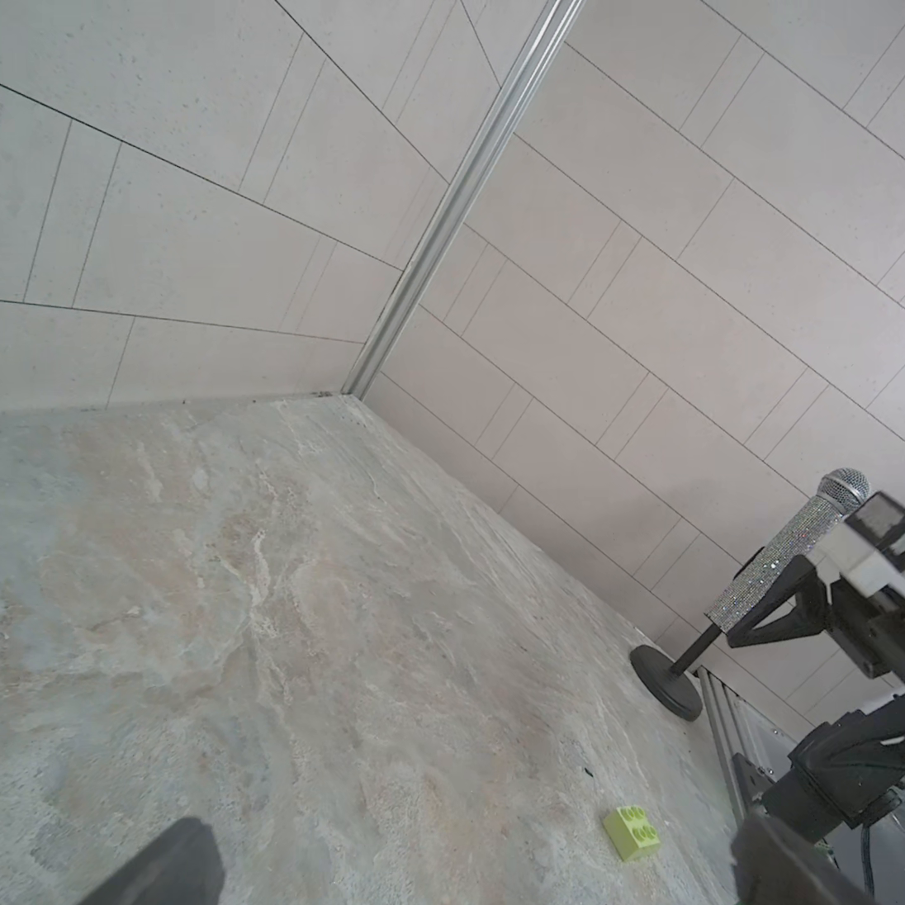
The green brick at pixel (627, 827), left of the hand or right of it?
right
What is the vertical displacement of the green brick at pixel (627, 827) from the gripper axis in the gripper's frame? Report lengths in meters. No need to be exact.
down: 0.32 metres
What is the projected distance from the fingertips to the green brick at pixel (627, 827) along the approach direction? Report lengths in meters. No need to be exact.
0.22 metres
